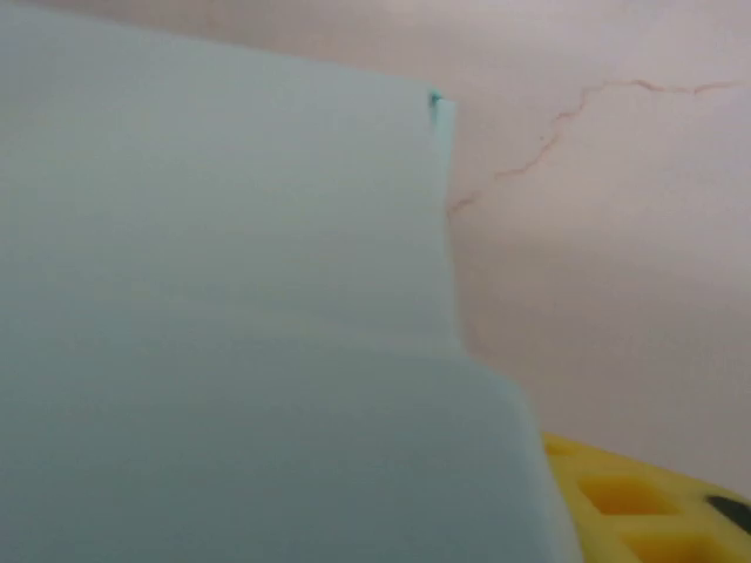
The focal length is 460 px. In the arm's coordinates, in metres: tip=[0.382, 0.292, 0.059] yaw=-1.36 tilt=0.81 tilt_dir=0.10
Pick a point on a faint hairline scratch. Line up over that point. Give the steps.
Faint hairline scratch: pixel (637, 82)
Where the gripper would land: (361, 444)
Error right in the image ≈ 0.111 m
Error up in the image ≈ 0.141 m
Image right, in the arm's axes = (cos(yaw), sin(yaw)) = (cos(-1.36), sin(-1.36)) = (0.209, -0.978)
Image up, in the arm's axes = (-sin(yaw), cos(yaw)) = (0.978, 0.209)
Move = error right × image right + error up × image up = 0.111 × (0.209, -0.978) + 0.141 × (0.978, 0.209) = (0.161, -0.079) m
Target = tip + move = (0.382, 0.292) + (0.161, -0.079) = (0.543, 0.213) m
Length of the move = √(0.161² + (-0.079)²) = 0.179 m
Already lined up (within 0.02 m)? 0.179 ≥ 0.02, so no
